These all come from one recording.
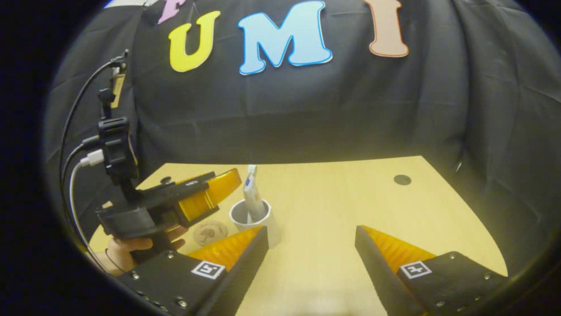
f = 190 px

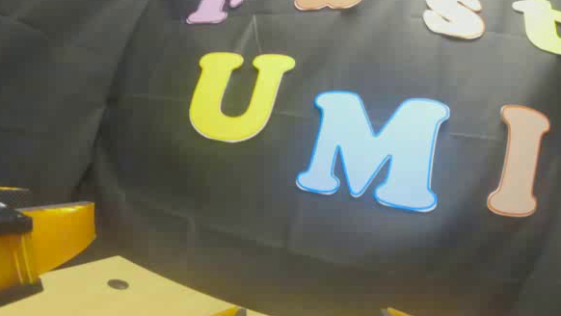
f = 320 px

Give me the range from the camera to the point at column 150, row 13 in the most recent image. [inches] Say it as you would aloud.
forty-two inches
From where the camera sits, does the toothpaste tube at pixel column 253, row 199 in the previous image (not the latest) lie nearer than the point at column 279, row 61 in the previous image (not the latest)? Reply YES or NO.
YES
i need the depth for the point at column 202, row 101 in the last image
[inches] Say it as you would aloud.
thirty-six inches
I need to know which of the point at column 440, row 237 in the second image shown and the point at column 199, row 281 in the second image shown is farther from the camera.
the point at column 199, row 281 in the second image shown
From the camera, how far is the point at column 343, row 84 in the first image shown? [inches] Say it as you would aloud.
twenty inches
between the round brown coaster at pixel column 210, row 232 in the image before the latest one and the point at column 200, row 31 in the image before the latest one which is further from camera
the point at column 200, row 31 in the image before the latest one
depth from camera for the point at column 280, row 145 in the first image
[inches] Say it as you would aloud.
twenty-seven inches
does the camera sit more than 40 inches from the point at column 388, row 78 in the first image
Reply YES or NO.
NO
